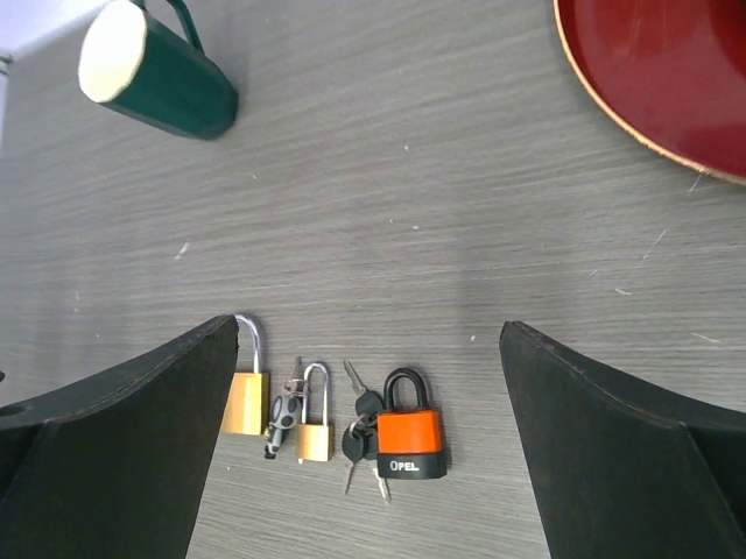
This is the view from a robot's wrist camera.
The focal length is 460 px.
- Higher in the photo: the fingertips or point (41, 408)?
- The fingertips are higher in the photo.
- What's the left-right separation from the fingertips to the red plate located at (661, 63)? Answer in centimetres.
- I'd say 17.2 cm to the right.
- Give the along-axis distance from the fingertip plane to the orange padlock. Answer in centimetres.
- Close to 2.8 cm.
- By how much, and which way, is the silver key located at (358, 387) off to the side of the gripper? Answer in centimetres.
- That's 1.0 cm to the left.
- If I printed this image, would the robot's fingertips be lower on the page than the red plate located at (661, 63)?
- Yes.
